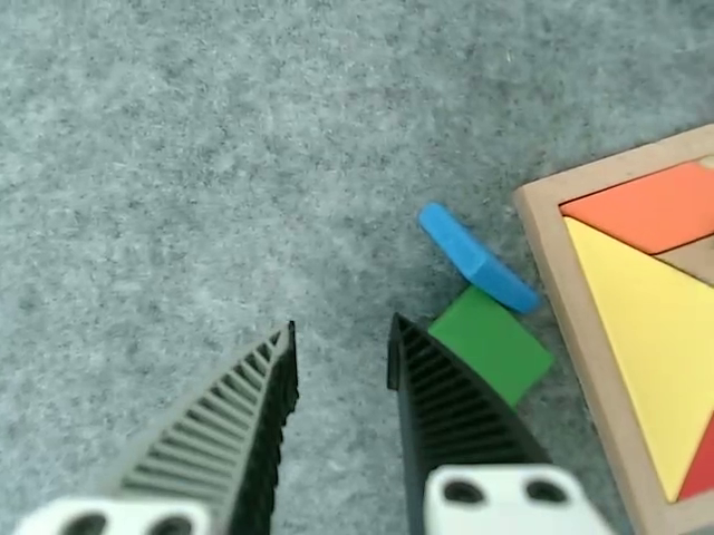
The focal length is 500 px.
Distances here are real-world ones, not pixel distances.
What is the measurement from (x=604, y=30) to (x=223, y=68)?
0.138 meters

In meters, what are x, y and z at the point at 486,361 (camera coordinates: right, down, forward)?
(0.042, 0.030, 0.159)

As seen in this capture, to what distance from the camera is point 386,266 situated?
0.172 m

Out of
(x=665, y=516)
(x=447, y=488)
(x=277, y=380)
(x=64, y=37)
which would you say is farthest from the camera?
(x=64, y=37)

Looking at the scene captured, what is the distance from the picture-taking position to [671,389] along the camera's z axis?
16.0 centimetres

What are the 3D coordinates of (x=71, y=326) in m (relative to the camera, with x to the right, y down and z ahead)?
(-0.094, 0.020, 0.168)

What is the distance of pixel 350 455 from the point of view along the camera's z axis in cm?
16.6

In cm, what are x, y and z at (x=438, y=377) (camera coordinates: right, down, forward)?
(1.8, 2.4, 10.8)

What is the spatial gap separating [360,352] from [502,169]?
81 millimetres

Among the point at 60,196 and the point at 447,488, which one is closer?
the point at 447,488

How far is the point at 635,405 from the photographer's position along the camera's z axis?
0.160 metres

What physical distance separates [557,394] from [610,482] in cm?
3.3

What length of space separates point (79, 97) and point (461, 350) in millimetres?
155

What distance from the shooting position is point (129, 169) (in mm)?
172

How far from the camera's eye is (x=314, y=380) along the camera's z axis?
16.8cm

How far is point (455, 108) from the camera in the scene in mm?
179

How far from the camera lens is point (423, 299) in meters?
0.171

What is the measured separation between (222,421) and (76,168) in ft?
0.399

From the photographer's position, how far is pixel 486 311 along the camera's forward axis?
0.526ft

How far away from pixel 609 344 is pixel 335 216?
99mm

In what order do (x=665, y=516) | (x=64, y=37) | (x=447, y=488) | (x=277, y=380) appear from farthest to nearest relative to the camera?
1. (x=64, y=37)
2. (x=665, y=516)
3. (x=277, y=380)
4. (x=447, y=488)

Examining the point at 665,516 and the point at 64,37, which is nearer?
the point at 665,516

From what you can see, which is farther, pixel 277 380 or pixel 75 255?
pixel 75 255
